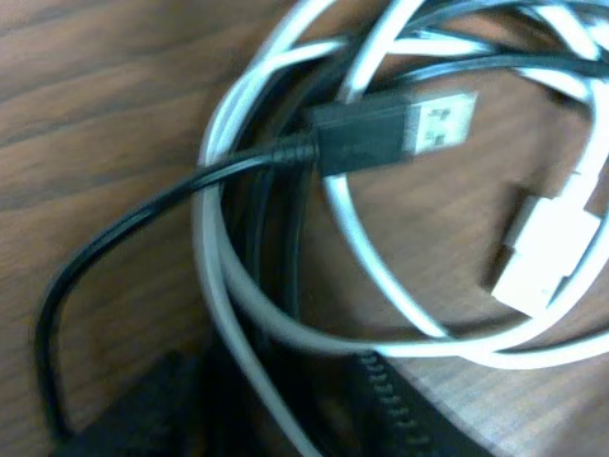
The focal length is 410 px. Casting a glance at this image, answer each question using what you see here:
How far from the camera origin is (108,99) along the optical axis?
0.102 m

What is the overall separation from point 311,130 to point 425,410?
0.055 metres

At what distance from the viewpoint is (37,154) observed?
99 mm

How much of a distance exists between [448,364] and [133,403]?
7.3 cm

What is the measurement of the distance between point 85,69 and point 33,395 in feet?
0.269

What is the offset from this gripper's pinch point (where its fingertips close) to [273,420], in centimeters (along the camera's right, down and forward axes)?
(0.1, 1.1, 0.0)

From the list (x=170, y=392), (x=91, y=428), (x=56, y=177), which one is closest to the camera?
(x=91, y=428)

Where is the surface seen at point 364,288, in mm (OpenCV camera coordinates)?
(15, 15, 103)

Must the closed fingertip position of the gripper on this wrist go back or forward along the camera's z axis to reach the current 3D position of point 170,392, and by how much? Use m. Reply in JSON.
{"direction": "back", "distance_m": 0.017}

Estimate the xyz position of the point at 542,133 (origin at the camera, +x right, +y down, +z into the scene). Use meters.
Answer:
(0.062, -0.025, 0.112)

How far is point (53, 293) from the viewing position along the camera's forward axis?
0.094 m

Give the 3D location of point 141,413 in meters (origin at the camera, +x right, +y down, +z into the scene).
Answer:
(-0.026, 0.030, 0.064)

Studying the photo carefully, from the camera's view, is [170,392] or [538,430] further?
[538,430]

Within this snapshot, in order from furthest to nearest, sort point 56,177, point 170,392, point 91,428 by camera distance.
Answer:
point 56,177
point 170,392
point 91,428

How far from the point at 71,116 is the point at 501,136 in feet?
0.366

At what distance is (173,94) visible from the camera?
0.341 ft

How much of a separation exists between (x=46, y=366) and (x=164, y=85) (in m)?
0.075

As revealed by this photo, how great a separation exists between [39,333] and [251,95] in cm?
7.6

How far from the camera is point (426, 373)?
0.335 feet

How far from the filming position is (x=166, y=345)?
97 millimetres

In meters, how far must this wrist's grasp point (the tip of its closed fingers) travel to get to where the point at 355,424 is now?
0.024

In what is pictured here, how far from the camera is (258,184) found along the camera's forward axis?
97 mm

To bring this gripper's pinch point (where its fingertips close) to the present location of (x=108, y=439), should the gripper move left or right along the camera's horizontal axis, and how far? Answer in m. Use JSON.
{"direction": "left", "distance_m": 0.020}

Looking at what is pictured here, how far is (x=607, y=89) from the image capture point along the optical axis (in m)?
0.110

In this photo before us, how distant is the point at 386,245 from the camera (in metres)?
0.105

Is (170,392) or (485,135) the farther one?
(485,135)
